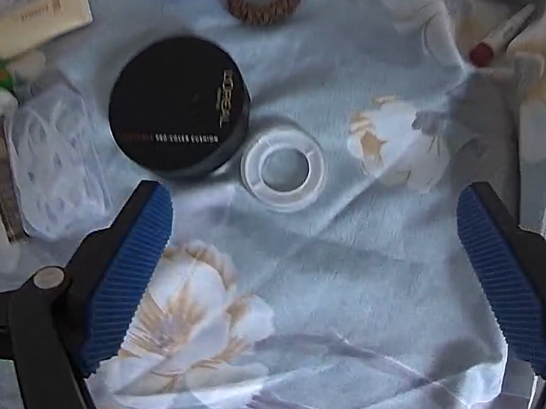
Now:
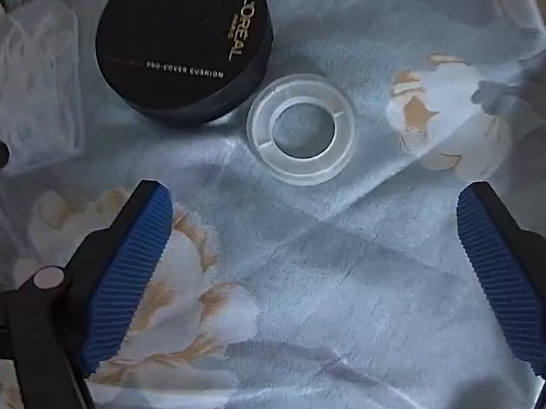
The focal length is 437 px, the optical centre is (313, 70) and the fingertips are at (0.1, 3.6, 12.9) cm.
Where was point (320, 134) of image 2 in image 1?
[298, 170]
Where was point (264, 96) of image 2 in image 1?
[250, 147]
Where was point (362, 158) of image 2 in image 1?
[334, 184]
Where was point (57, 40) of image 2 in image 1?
[70, 121]
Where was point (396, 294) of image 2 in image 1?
[375, 284]
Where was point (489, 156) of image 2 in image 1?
[433, 168]
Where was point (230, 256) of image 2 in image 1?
[244, 274]
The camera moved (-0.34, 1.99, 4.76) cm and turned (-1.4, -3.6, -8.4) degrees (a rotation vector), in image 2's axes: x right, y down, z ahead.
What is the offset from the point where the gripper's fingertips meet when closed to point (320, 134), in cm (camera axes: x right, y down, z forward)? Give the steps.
Same point in image 1: (298, 170)
Lens distortion: too large to triangulate
Depth by eye ≈ 17.0 cm
Right of the camera = (x - centre x) · depth / focal length = (320 - 313) · 17.0 / 437 = 0.3 cm
Down from the camera = (y - centre y) · depth / focal length = (134 - 70) · 17.0 / 437 = 2.5 cm
From the fingertips = (right, down, depth) - fingertips = (0.3, 2.5, 17.0) - (0.1, 3.6, 12.9) = (0.2, -1.1, 4.1) cm
If I closed now, would that point be between the fingertips? no
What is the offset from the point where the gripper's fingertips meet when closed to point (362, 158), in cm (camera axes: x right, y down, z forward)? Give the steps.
Same point in image 1: (334, 184)
Lens distortion: too large to triangulate
Depth by eye ≈ 16.6 cm
Right of the camera = (x - centre x) · depth / focal length = (362 - 313) · 16.6 / 437 = 1.9 cm
Down from the camera = (y - centre y) · depth / focal length = (158 - 70) · 16.6 / 437 = 3.3 cm
From the fingertips = (right, down, depth) - fingertips = (1.9, 3.3, 16.6) - (0.1, 3.6, 12.9) = (1.8, -0.3, 3.7) cm
If I closed now, would that point be between the fingertips? no
